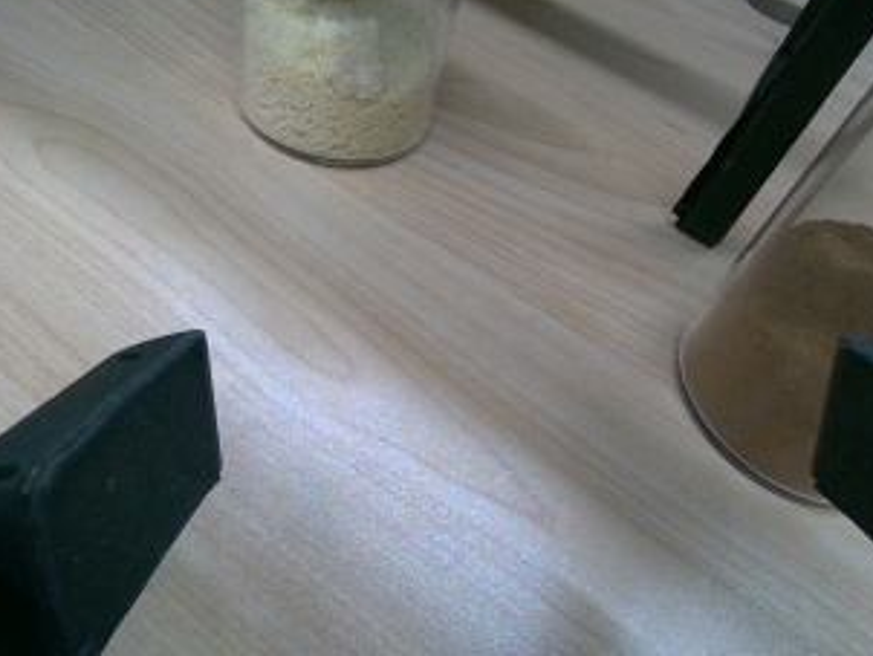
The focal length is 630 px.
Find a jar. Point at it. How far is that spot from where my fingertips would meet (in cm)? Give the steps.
Where the fingertips would meet: at (507, 357), depth ≈ 11.2 cm
Jar: at (345, 21), depth ≈ 15.1 cm
Forward = object depth − fingertip depth = 15.1 − 11.2 = 3.9 cm
Right of the fingertips ≈ -3.6 cm
Down from the fingertips ≈ -7.8 cm
Straight-line distance = √(forward² + right² + down²) = √(3.9² + (-3.6)² + (-7.8)²) = 9.4 cm
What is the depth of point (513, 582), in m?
0.113
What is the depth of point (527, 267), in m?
0.169
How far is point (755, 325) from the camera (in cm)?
13.1
